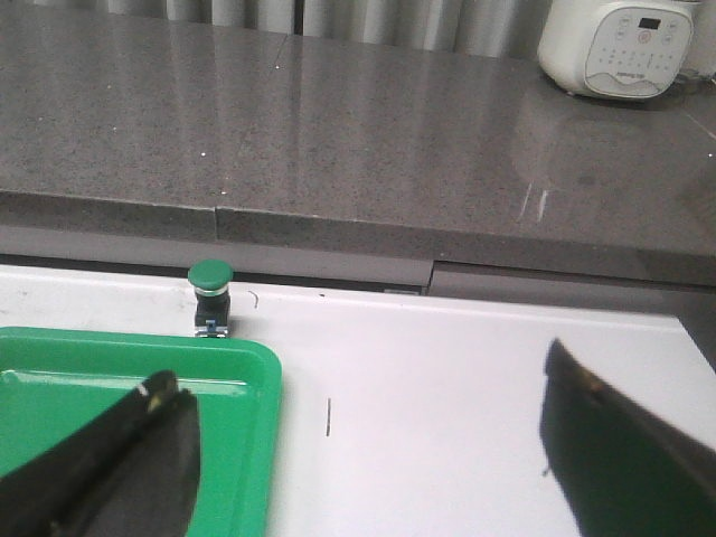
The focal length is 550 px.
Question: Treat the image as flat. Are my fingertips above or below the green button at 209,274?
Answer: The fingertips appear below the green button at 209,274 in the image.

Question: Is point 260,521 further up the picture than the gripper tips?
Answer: No.

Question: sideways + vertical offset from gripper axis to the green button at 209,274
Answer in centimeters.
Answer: It's 13.3 centimeters left and 11.5 centimeters down in the gripper's frame.

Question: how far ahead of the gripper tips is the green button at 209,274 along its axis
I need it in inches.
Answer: 13.8 inches along the approach axis.

